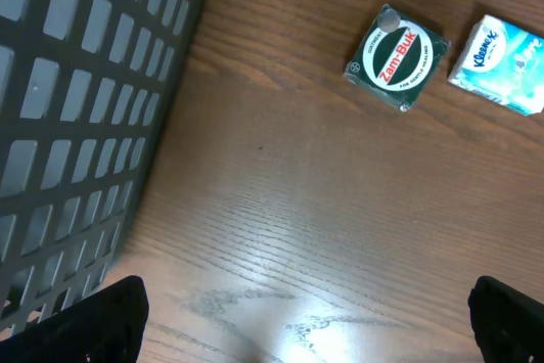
Q: Moving the Kleenex tissue pack located at (510, 64) toward the green Zam-Buk tin located at (401, 51): is that a move to the left or to the right in this view?
A: left
Q: With the gripper fingers opening to 3 centimeters, is the green Zam-Buk tin located at (401, 51) narrow enough to fit between them?
A: no
